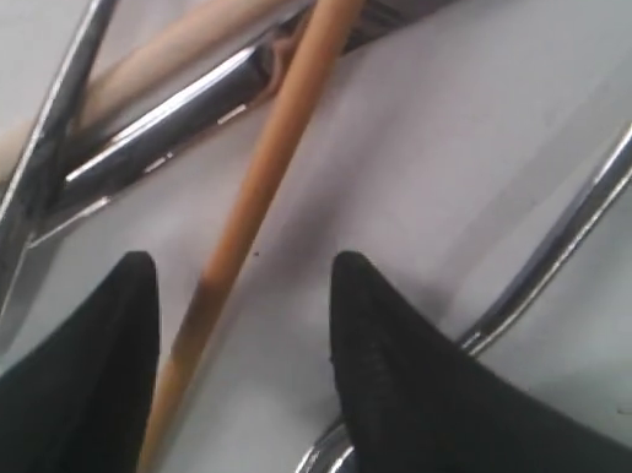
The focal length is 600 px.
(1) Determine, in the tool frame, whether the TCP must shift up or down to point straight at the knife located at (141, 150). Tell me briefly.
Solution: It's up in the gripper's frame.
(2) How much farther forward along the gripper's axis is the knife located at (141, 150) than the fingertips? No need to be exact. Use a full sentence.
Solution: Along the gripper's pointing direction, the knife located at (141, 150) lies ahead of the fingertips by 1 inch.
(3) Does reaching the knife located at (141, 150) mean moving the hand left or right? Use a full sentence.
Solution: To center on the knife located at (141, 150), the arm must translate left.
